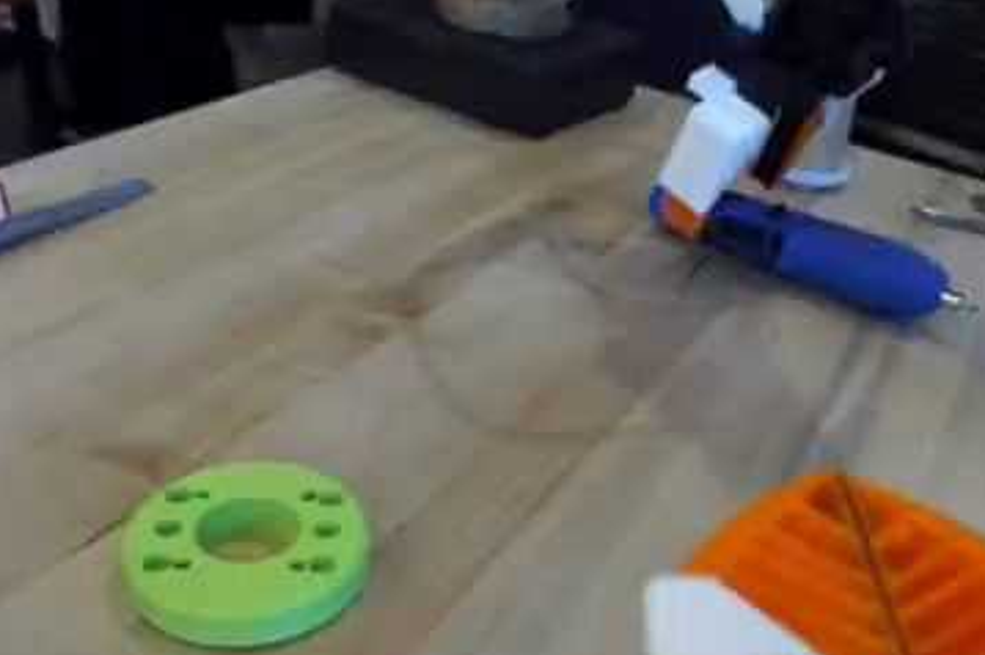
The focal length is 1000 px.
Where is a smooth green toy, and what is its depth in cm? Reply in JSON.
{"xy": [240, 554], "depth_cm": 39.5}
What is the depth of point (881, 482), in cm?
49.5
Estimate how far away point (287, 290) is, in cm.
57.2
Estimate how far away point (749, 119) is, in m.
0.546
